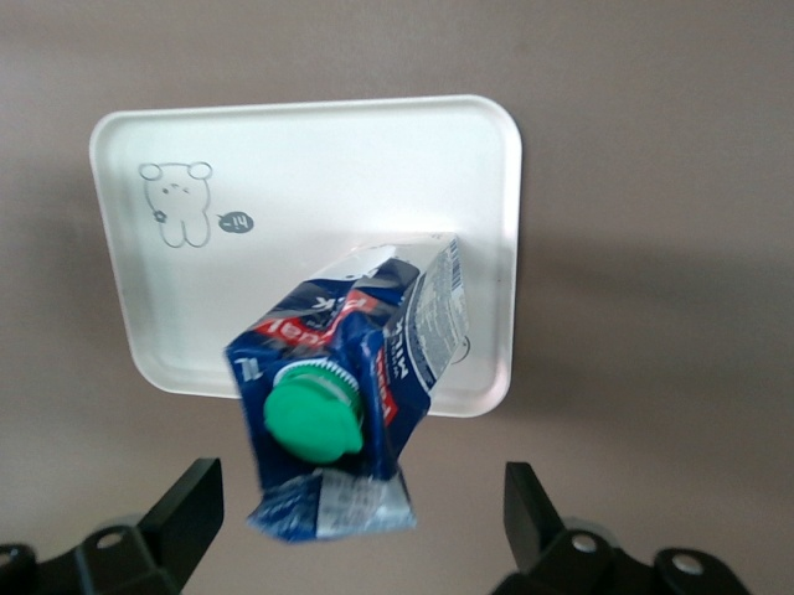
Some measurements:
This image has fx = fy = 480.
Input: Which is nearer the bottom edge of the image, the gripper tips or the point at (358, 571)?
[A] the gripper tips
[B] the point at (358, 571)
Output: B
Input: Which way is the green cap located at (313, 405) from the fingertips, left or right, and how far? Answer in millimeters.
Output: 16 millimeters left
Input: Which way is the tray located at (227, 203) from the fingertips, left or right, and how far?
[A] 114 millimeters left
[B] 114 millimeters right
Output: A
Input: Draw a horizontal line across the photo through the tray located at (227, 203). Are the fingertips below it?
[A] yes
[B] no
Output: A
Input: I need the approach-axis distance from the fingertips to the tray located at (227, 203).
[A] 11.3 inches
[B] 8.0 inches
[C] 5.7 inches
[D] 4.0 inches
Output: B
